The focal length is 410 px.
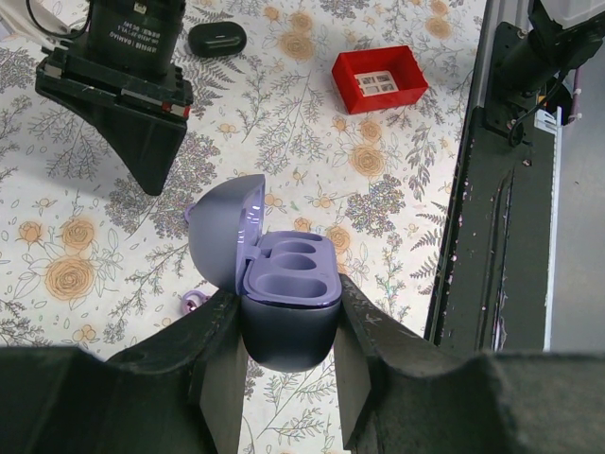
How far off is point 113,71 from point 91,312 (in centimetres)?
20.3

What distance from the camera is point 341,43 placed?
1.720 feet

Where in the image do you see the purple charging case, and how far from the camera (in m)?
(291, 288), 0.111 m

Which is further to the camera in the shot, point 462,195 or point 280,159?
point 462,195

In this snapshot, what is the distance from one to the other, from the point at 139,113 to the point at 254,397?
252 millimetres

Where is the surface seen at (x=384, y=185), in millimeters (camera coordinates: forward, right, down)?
(465, 93, -47)

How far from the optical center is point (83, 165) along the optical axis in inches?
15.31

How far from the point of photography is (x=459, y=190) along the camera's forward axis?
496mm

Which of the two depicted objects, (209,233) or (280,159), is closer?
(209,233)

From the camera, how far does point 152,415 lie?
0.052m

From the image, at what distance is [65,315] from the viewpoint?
1.119 feet

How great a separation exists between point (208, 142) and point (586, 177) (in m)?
0.493

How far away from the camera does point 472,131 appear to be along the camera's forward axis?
0.524 meters

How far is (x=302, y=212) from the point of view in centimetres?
42.9

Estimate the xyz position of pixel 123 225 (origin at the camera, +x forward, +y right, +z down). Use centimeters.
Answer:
(37.9, -16.9, -0.1)

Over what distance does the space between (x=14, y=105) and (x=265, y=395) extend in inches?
14.53

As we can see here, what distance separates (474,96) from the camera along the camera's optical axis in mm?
554
